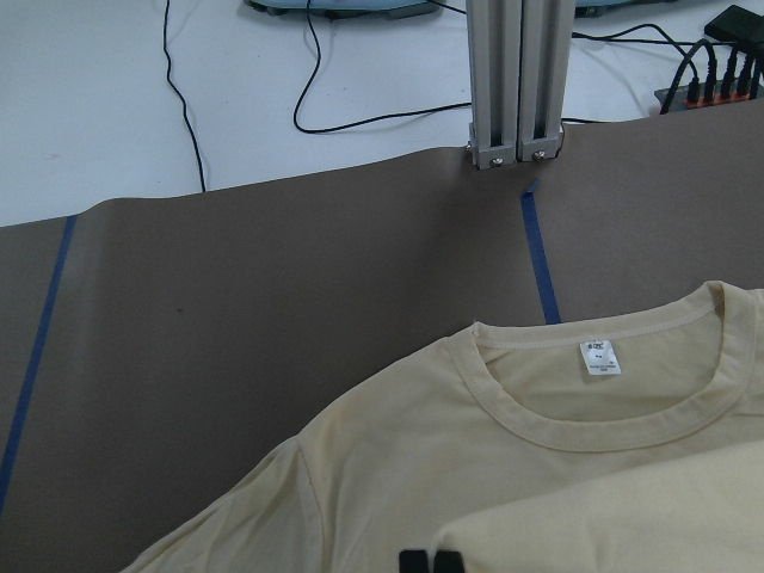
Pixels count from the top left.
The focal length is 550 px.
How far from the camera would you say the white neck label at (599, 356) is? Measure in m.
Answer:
Its depth is about 0.354 metres.
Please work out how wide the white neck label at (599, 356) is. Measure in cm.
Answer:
2.0 centimetres or so.
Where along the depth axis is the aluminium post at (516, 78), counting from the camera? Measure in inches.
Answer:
14.5 inches.
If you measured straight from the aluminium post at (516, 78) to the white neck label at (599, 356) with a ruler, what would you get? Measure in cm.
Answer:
That's roughly 19.1 centimetres.
